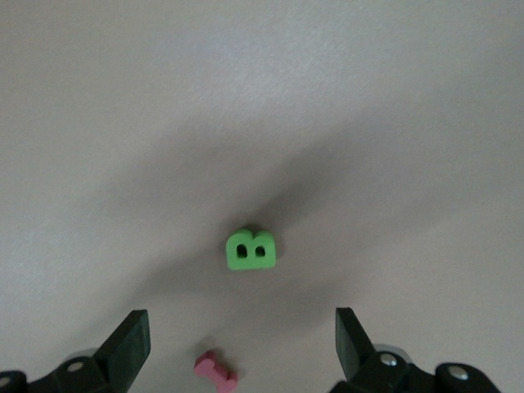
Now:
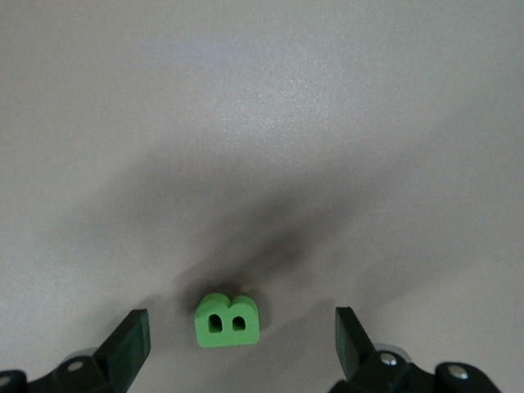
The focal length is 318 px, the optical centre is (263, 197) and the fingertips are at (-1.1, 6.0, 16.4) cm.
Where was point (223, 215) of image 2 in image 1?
[245, 172]
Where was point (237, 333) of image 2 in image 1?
[259, 259]
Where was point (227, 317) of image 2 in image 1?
[251, 246]
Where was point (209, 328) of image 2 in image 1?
[237, 255]
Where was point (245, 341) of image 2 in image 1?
[264, 265]
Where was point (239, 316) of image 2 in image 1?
[260, 246]
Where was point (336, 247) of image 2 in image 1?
[340, 193]
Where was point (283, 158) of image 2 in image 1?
[297, 122]
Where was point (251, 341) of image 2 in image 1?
[270, 265]
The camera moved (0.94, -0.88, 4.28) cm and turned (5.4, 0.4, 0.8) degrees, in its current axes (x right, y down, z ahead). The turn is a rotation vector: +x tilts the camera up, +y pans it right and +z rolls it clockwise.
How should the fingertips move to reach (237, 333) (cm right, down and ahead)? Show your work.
Match in image 1: (259, 259)
Lens distortion: small
Without the rotation = (259, 259) rotated by (-5.4, -0.4, -0.8) degrees = (258, 291)
Parallax in y = 291 - 333 = -42 px
Pixels from centre = 291 - 197 = 94 px
Depth = (focal length * move down - pixels from centre * move ahead) / parallax = (318 * (-0.88) - 94 * 4.28) / (-42) = (-279.84 - 402.32) / (-42) = -682.16 / (-42) = 16.2 cm
Right of the camera = (x - centre x) * depth / focal length = (237 - 263) * 16.2 / 318 = -1.3 cm
Down from the camera = (y - centre y) * depth / focal length = (333 - 197) * 16.2 / 318 = 6.9 cm
Offset = (right, down, depth) - fingertips = (-1.3, 6.9, 16.2) - (-1.1, 6.0, 16.4) = (-0.2, 0.9, -0.2) cm
Between the fingers? yes
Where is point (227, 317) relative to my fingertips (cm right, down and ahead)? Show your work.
Match in image 1: (251, 246)
Lens distortion: small
Without the rotation = (251, 246) rotated by (-5.4, -0.4, -0.8) degrees = (249, 277)
Parallax in y = 277 - 317 = -40 px
Pixels from centre = 277 - 197 = 80 px
Depth = (focal length * move down - pixels from centre * move ahead) / parallax = (318 * (-0.88) - 80 * 4.28) / (-40) = (-279.84 - 342.4) / (-40) = -622.24 / (-40) = 15.6 cm
Right of the camera = (x - centre x) * depth / focal length = (227 - 263) * 15.6 / 318 = -1.8 cm
Down from the camera = (y - centre y) * depth / focal length = (317 - 197) * 15.6 / 318 = 5.9 cm
Offset = (right, down, depth) - fingertips = (-1.8, 5.9, 15.6) - (-1.1, 6.0, 16.4) = (-0.7, -0.1, -0.8) cm
Between the fingers? yes
